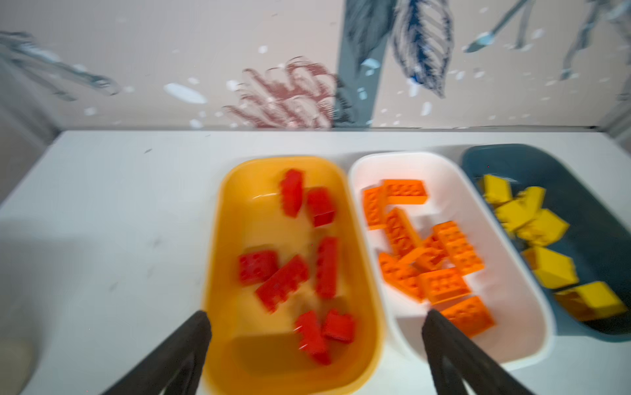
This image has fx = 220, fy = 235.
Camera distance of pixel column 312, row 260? That's 0.293 m.
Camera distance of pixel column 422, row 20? That's 0.357 m.
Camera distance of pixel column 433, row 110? That's 0.474 m.
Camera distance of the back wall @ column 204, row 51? That's 0.365 m.
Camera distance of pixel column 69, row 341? That's 0.234 m.
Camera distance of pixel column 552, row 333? That's 0.203 m.
